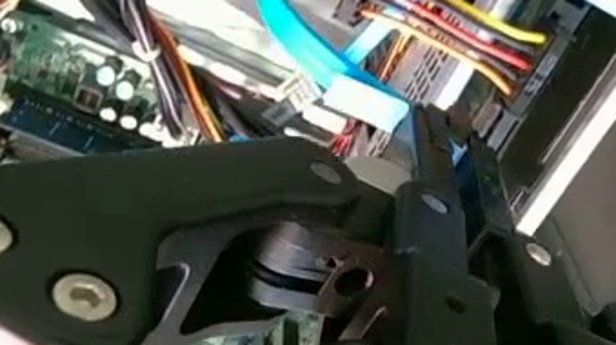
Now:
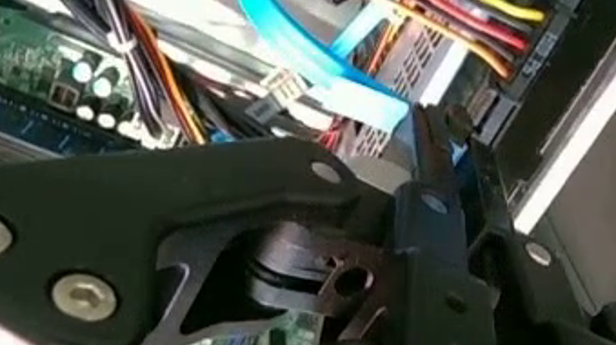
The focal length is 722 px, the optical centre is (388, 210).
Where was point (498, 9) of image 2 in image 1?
[502, 33]
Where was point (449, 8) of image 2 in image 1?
[457, 30]
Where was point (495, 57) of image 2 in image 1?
[499, 76]
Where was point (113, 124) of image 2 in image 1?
[135, 125]
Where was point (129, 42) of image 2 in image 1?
[154, 52]
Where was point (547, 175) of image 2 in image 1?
[549, 181]
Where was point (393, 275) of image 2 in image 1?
on the gripper
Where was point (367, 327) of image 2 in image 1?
on the gripper
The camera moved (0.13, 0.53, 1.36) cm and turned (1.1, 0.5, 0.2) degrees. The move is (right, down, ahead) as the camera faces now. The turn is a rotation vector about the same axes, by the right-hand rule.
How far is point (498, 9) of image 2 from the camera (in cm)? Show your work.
In image 1: (502, 33)
Lens distortion: small
Corrected for the turn = (502, 33) rotated by (-1.1, -0.5, -0.2) degrees = (494, 47)
Disparity in y = 47 - 9 = 38 px
Pixels from centre = 47 - 210 = -163 px
Depth = (focal length * move down - pixels from centre * move ahead) / disparity = (722 * 0.53 - (-163) * 1.36) / 38 = (382.66 - (-221.68)) / 38 = 604.34 / 38 = 15.9 cm
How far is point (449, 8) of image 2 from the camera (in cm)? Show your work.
In image 1: (457, 30)
Lens distortion: small
Corrected for the turn = (457, 30) rotated by (-1.1, -0.5, -0.2) degrees = (450, 45)
Disparity in y = 45 - 8 = 37 px
Pixels from centre = 45 - 210 = -165 px
Depth = (focal length * move down - pixels from centre * move ahead) / disparity = (722 * 0.53 - (-165) * 1.36) / 37 = (382.66 - (-224.4)) / 37 = 607.06 / 37 = 16.4 cm
